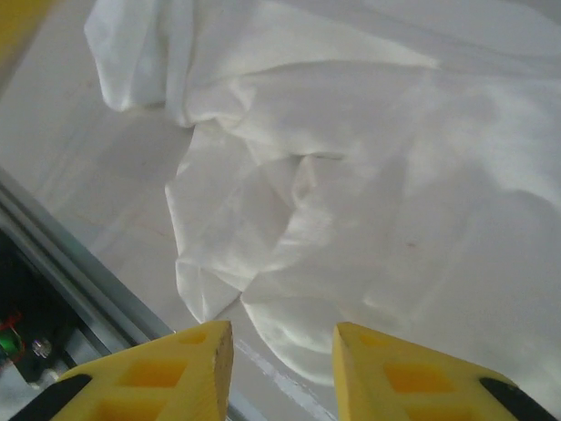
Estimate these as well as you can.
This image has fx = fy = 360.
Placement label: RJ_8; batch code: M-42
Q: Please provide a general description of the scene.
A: A crumpled piece of white fabric lies on a pale, flat surface, with a metal rail running diagonally along the left side. Two yellow gripper fingers extend into view from the bottom edge. Some dark equipment is partly visible beyond the rail at the lower left.
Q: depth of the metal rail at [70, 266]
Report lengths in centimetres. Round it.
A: roughly 33 centimeters
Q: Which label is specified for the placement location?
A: The specified placement label is RJ_8.
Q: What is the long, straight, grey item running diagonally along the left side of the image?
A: It is a metal rail.
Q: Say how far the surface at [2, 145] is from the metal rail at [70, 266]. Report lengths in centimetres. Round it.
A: roughly 23 centimeters
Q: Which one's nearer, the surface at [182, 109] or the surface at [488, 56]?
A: the surface at [488, 56]
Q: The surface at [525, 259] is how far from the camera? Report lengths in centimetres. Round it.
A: roughly 13 centimeters
